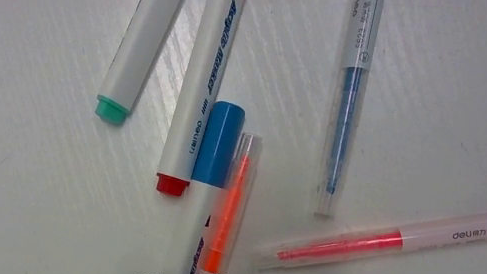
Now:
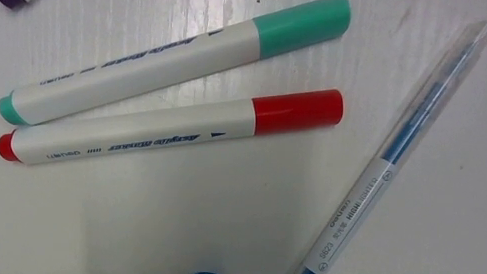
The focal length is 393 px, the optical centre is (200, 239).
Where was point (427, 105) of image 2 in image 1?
out of view
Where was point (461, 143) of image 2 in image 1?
out of view
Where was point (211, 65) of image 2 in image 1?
out of view
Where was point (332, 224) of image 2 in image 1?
[355, 15]
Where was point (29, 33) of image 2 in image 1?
out of view
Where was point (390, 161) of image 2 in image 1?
out of view
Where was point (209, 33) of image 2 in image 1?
out of view
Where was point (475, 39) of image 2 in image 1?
out of view
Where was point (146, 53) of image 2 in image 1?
out of view
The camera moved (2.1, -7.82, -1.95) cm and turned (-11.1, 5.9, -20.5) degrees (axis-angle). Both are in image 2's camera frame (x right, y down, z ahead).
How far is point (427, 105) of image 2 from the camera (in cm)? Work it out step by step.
Match in image 1: out of view, so can't triangulate
Estimated depth ≈ 13.6 cm
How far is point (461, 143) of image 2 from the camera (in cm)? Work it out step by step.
Match in image 1: out of view, so can't triangulate
Estimated depth ≈ 14.0 cm
